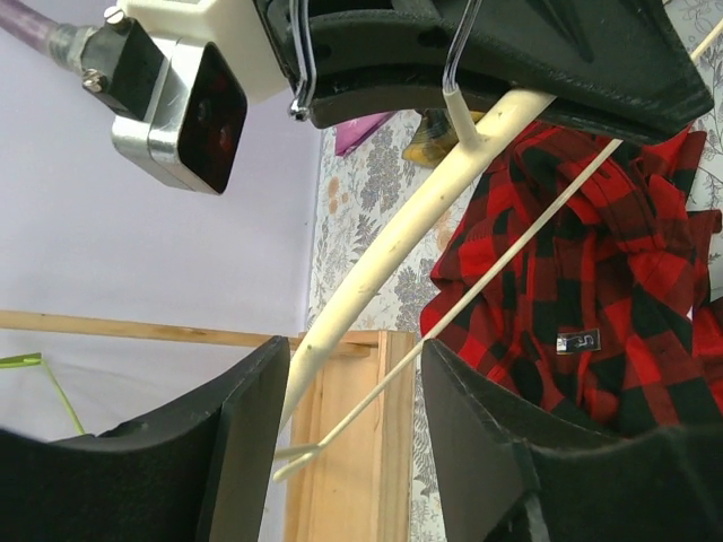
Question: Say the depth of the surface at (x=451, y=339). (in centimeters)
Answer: 44.2 cm

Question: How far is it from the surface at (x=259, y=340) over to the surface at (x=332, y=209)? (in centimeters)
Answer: 35.2 cm

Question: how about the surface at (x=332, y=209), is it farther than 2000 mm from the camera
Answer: no

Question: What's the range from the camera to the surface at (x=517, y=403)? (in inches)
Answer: 3.4 in

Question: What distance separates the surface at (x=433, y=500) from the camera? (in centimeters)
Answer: 52.1 cm

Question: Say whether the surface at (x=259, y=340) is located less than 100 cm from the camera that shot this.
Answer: yes

